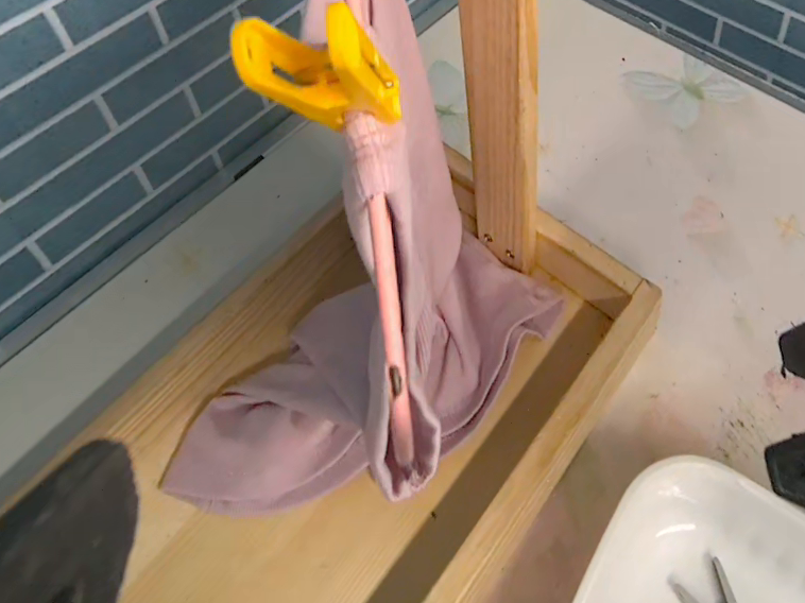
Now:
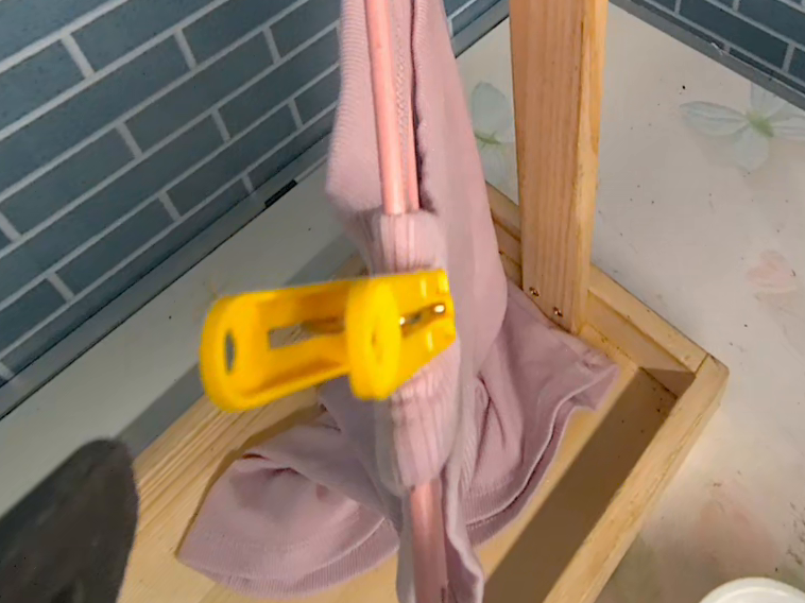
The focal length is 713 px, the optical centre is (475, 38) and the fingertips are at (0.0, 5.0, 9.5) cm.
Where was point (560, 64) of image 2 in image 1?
[499, 4]
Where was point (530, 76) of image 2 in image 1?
[475, 19]
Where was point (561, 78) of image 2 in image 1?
[501, 17]
